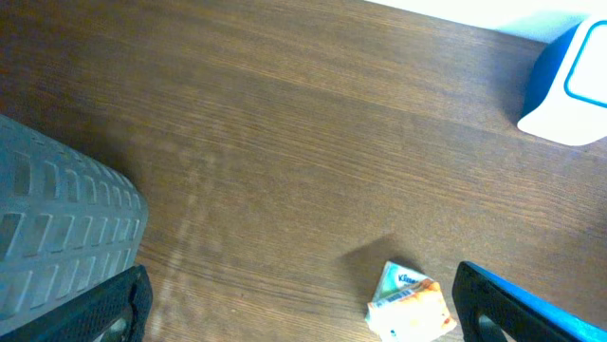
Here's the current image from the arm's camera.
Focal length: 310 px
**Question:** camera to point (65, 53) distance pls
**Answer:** 426 millimeters

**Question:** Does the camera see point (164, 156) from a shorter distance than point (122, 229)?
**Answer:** no

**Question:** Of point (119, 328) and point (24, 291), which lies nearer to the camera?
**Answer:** point (119, 328)

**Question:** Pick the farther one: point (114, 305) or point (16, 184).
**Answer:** point (16, 184)

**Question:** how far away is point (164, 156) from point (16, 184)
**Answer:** 228 millimeters

